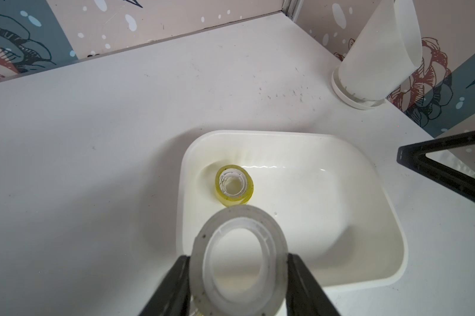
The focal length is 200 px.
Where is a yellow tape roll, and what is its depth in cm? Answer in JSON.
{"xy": [234, 181], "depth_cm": 25.2}
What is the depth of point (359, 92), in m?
0.390
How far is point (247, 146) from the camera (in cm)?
26.8
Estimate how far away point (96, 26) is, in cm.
36.9
